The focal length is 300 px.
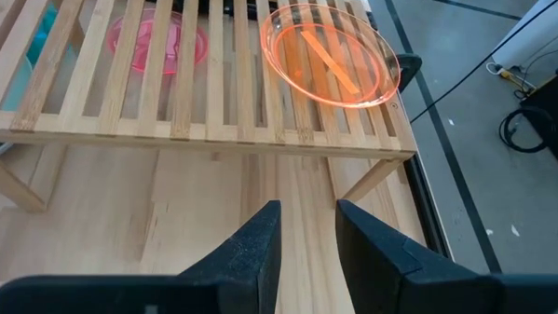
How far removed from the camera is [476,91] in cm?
213.3

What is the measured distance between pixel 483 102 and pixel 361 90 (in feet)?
7.38

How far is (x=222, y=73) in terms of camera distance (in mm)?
288

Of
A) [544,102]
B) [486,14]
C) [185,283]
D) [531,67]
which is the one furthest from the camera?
[486,14]

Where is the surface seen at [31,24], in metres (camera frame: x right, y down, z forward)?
(-0.219, -0.117, 0.268)

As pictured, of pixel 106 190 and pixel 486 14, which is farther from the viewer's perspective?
pixel 486 14

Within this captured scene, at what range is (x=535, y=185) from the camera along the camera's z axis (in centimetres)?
175.9

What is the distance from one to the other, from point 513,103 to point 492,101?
20.5cm

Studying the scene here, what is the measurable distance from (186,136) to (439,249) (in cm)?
38.9

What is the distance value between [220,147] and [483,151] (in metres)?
2.03

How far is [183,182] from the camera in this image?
0.40 meters

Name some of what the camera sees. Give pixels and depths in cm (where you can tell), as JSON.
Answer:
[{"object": "red plate", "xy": [172, 39]}, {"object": "orange plate", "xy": [331, 54], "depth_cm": 33.1}]

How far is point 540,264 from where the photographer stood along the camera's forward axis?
1467mm

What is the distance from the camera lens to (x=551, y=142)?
1885 mm

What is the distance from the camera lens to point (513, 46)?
7.468ft

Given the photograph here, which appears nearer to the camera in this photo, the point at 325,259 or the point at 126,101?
the point at 126,101

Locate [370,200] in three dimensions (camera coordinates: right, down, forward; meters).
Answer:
(0.139, 0.067, 0.459)

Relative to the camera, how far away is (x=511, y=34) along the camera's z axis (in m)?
2.25
